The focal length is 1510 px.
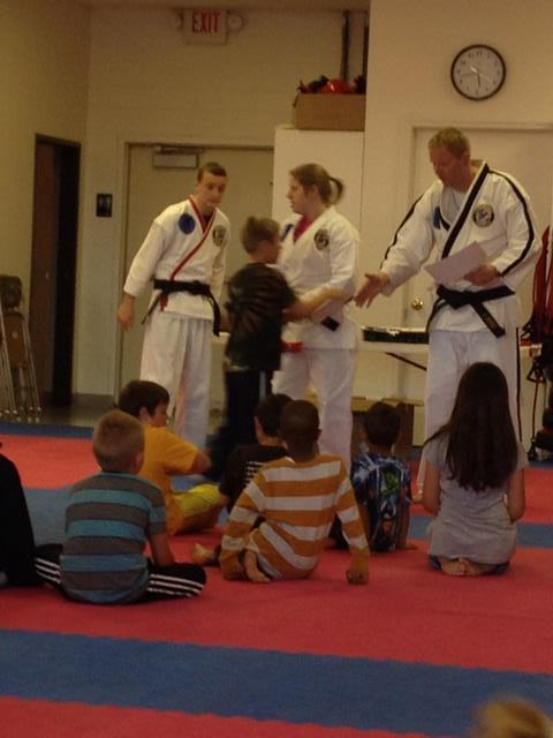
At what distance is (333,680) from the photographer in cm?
377

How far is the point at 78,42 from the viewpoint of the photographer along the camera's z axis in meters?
13.0

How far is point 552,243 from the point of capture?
1017 centimetres

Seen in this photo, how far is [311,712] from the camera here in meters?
3.46

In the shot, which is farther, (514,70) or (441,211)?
(514,70)

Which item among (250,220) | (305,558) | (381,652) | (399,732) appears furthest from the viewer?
(250,220)

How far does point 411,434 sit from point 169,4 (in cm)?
497

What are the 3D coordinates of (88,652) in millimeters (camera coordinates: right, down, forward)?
(-498, 748, 3986)

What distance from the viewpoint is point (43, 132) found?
12.6 metres

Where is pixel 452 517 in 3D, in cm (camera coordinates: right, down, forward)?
(64, 54, 553)

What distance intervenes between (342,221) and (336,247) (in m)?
0.14

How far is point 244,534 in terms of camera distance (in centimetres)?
520

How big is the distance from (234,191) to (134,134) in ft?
3.33

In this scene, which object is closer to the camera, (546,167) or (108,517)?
(108,517)

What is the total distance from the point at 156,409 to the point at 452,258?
5.29 ft

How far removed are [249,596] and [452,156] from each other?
2640mm

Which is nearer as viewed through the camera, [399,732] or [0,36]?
[399,732]

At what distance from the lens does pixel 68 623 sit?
4359 mm

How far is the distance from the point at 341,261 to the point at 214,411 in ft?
18.8

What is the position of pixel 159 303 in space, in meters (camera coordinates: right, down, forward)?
(-0.61, -0.34, 7.80)

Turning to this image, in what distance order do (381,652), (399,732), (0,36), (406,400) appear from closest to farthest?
(399,732) → (381,652) → (406,400) → (0,36)

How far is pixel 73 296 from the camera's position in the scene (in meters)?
13.5

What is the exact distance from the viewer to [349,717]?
3424 mm
